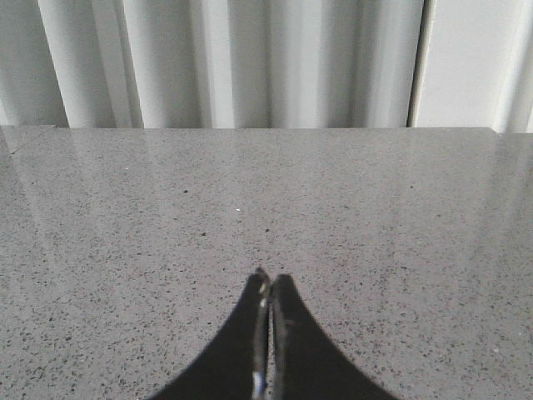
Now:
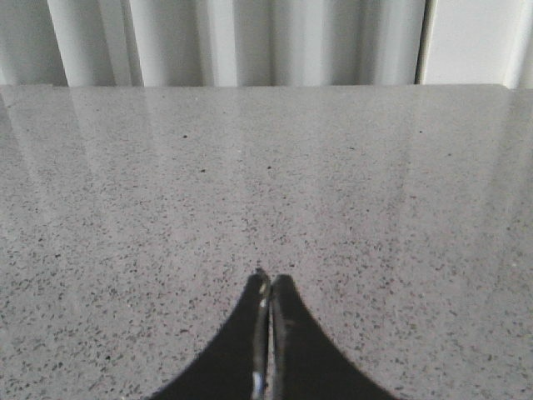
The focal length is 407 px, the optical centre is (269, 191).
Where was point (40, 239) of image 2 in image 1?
[52, 319]
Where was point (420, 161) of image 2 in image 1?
[413, 222]
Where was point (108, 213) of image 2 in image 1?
[116, 287]
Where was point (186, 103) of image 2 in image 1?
[186, 150]
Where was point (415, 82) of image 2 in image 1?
[407, 125]
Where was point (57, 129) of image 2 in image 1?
[62, 183]
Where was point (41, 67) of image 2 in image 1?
[42, 108]
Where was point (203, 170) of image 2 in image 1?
[205, 233]
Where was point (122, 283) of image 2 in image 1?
[132, 372]
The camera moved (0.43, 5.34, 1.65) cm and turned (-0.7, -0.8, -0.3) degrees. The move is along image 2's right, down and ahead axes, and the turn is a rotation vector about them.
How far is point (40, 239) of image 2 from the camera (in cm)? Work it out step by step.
In image 1: (52, 319)
Lens distortion: small
Corrected for the turn = (52, 319) rotated by (0.7, 0.8, 0.3) degrees = (59, 312)
Disparity in y = 312 − 239 = 73 px
Pixels from centre = 312 − 191 = 121 px
Depth = (focal length × move down − pixels from centre × move ahead) / disparity = (407 × 5.34 − 121 × 1.65) / 73 = (2173.38 − 199.65) / 73 = 1973.73 / 73 = 27.0 cm
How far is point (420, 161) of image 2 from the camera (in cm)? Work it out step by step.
In image 1: (413, 222)
Lens distortion: small
Corrected for the turn = (413, 222) rotated by (0.7, 0.8, 0.3) degrees = (419, 218)
Disparity in y = 218 − 161 = 57 px
Pixels from centre = 218 − 191 = 27 px
Depth = (focal length × move down − pixels from centre × move ahead) / disparity = (407 × 5.34 − 27 × 1.65) / 57 = (2173.38 − 44.55) / 57 = 2128.83 / 57 = 37.3 cm
